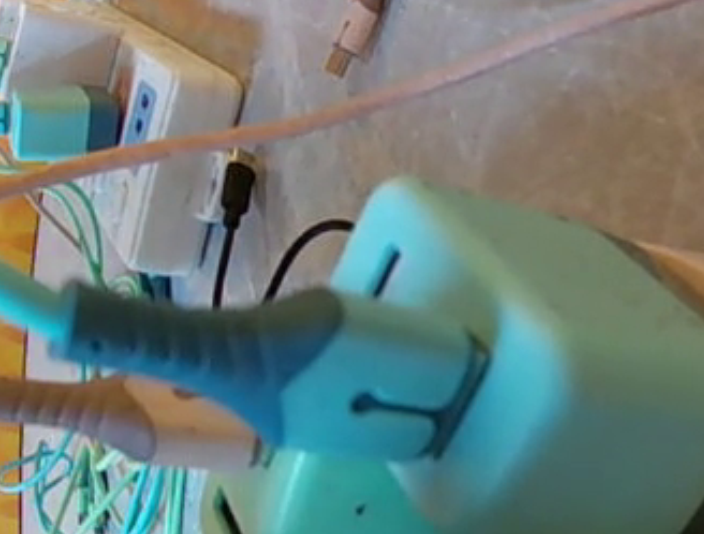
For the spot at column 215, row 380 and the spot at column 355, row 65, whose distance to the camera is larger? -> The spot at column 355, row 65, it's more distant.
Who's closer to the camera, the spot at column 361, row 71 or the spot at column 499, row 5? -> The spot at column 499, row 5 sits closer.
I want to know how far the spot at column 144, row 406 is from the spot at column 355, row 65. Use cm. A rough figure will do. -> My estimate is 17 centimetres.
